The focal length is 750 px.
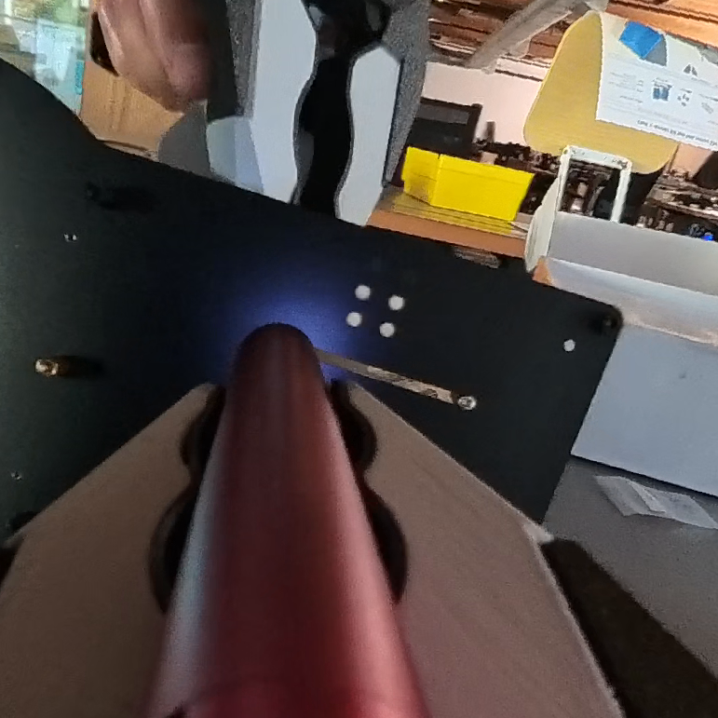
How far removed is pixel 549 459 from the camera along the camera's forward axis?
0.223 meters

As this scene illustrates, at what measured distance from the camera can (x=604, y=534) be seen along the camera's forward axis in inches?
15.12

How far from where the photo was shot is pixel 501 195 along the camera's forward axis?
171.3 centimetres

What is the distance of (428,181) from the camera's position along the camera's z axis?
1726 millimetres

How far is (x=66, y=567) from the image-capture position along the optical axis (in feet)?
0.276

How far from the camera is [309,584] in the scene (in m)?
0.063

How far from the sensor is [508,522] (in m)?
0.097

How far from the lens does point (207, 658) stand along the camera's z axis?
55 mm
